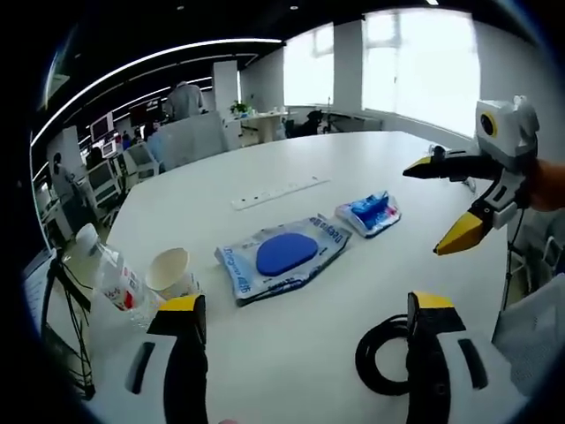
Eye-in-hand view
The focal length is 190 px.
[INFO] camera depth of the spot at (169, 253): 0.210 m
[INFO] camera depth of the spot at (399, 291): 0.243 m
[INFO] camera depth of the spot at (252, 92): 4.826 m
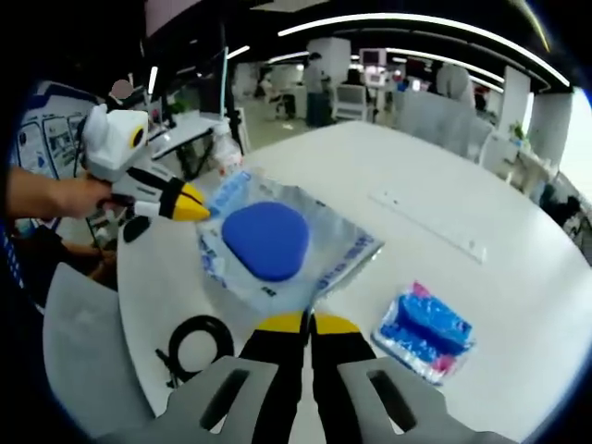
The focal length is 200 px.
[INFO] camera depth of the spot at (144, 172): 0.177 m
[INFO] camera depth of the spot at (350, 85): 2.105 m
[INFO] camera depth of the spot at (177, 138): 0.482 m
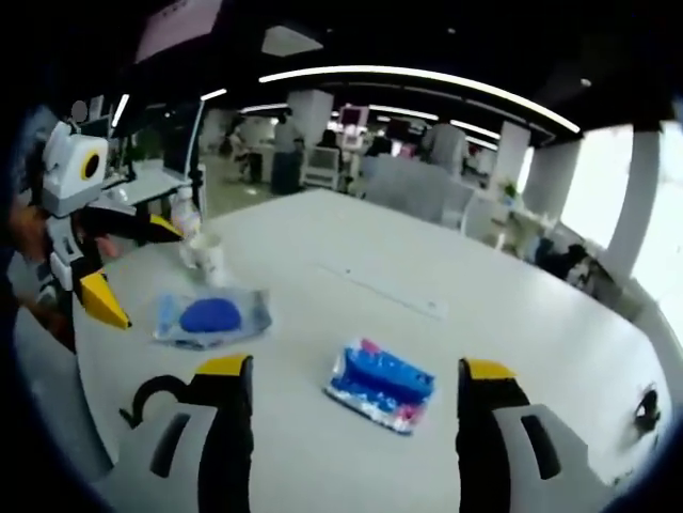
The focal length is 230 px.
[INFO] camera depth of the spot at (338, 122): 3.166 m
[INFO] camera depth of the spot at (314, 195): 1.036 m
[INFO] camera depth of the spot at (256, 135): 4.269 m
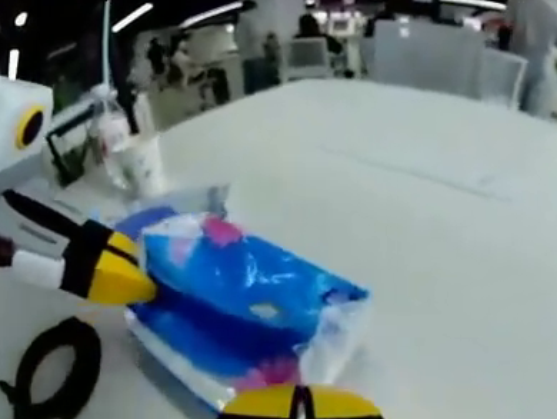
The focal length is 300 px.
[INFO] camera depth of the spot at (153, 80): 4.782 m
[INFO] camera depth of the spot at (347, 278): 0.231 m
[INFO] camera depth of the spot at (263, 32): 3.107 m
